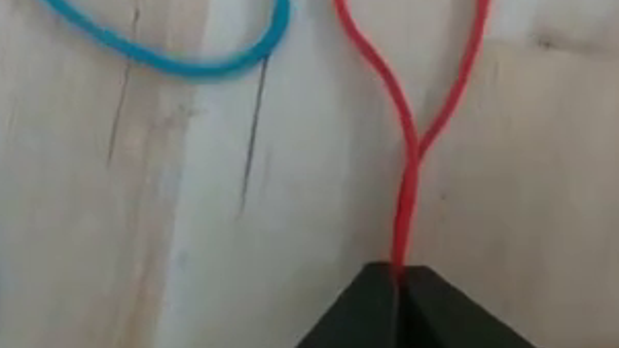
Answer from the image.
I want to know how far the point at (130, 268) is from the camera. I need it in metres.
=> ~0.113 m
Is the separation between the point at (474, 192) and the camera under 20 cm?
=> yes
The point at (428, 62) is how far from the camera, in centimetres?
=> ~11.4 cm
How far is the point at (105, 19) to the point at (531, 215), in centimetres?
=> ~8.0 cm
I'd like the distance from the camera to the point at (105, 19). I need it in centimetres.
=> ~11.8 cm
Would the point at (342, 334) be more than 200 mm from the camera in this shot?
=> no
